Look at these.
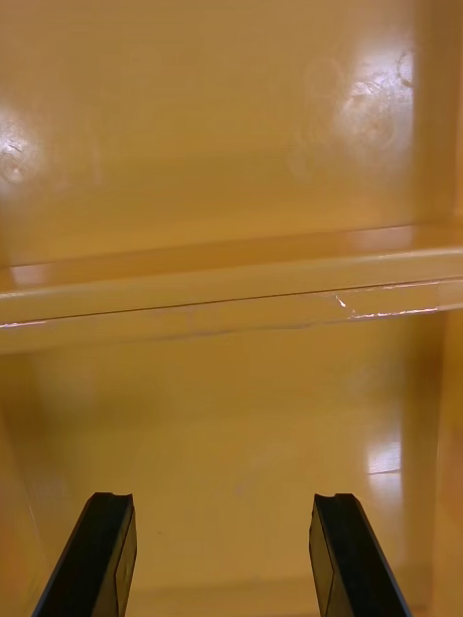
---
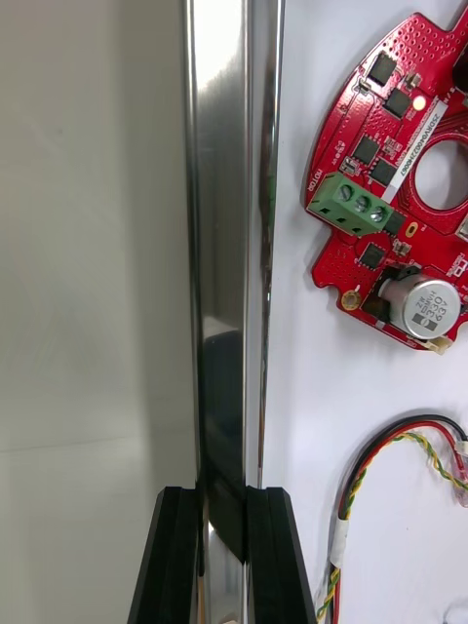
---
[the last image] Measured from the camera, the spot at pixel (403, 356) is 5.8 inches away.
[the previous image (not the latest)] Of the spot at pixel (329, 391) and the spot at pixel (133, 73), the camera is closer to the spot at pixel (133, 73).
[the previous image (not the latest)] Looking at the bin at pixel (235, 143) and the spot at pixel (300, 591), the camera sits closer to the bin at pixel (235, 143).
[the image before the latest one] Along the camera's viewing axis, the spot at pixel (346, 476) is 11.2 inches out.
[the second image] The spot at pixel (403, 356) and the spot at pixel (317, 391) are 1.4 inches apart.
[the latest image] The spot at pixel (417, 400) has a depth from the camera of 6.1 inches.
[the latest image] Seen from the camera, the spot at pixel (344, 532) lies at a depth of 6.5 inches.
